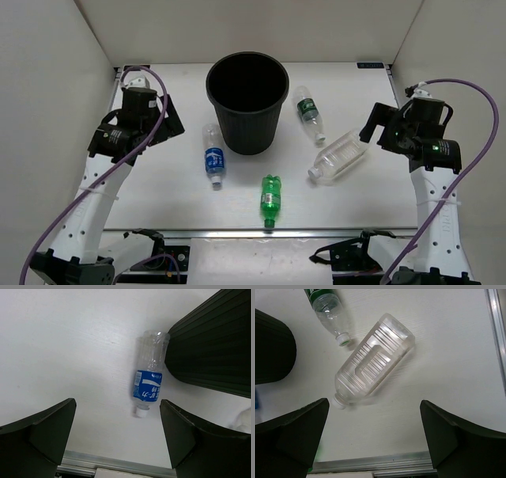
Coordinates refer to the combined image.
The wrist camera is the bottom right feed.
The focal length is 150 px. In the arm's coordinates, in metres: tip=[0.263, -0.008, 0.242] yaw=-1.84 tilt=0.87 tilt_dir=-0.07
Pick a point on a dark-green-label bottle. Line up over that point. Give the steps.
Dark-green-label bottle: at (327, 304)
Spot straight below the gripper: (400, 388)
Error right in the image ≈ -0.163 m
Error up in the image ≈ 0.193 m
Image right, in the arm's axes = (cos(yaw), sin(yaw)) = (cos(-1.84), sin(-1.84)) = (-0.266, -0.964)
Image up, in the arm's axes = (-sin(yaw), cos(yaw)) = (0.964, -0.266)
Move = error right · image right + error up · image up = -0.163 · (-0.266, -0.964) + 0.193 · (0.964, -0.266) = (0.229, 0.106) m
New position = tip + move = (0.263, -0.008) + (0.229, 0.106) = (0.492, 0.098) m
Length of the move = √(0.229² + 0.106²) = 0.252 m
Lined up to begin with (within 0.02 m)? 0.252 ≥ 0.02, so no
